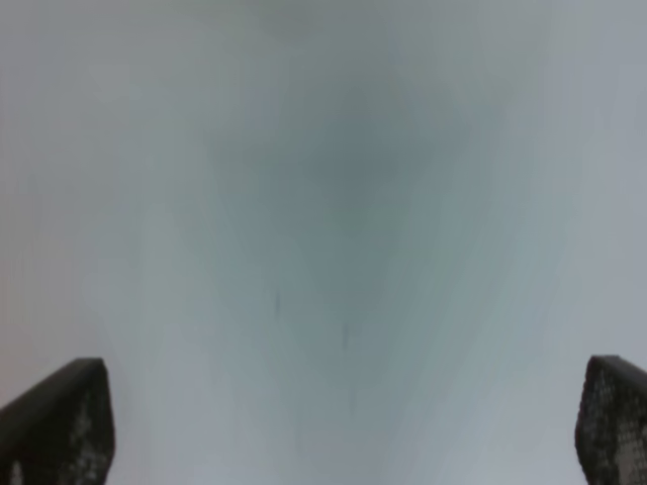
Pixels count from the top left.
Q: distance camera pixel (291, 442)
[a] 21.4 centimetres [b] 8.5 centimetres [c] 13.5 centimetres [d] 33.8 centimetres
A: [d]
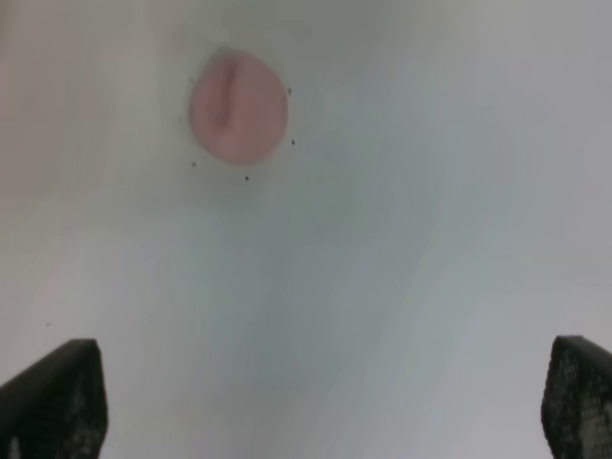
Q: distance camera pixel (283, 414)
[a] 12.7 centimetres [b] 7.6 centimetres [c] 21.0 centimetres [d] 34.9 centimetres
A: [d]
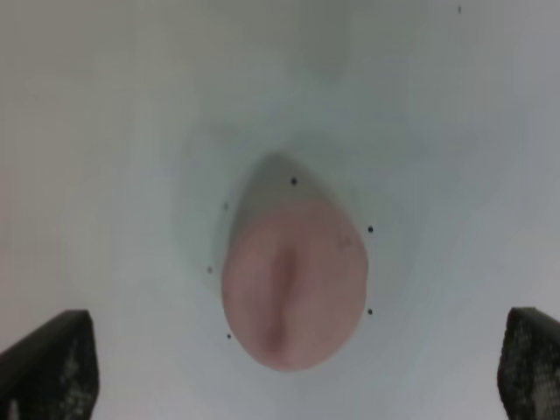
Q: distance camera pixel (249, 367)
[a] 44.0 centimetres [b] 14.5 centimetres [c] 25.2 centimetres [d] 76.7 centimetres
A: [c]
